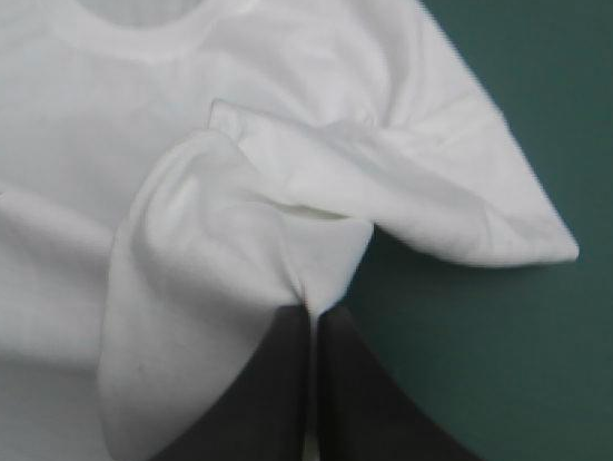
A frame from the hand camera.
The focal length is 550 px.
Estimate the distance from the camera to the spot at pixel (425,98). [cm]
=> Depth: 30.0 centimeters.
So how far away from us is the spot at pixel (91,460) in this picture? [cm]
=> I'd estimate 31.0 centimeters.
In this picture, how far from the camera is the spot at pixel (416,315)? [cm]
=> The camera is 30.9 centimeters from the spot at pixel (416,315).
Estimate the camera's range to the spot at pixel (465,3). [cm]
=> Looks like 32.7 centimeters.
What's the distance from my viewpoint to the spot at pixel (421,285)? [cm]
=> The camera is 31.1 centimeters from the spot at pixel (421,285).
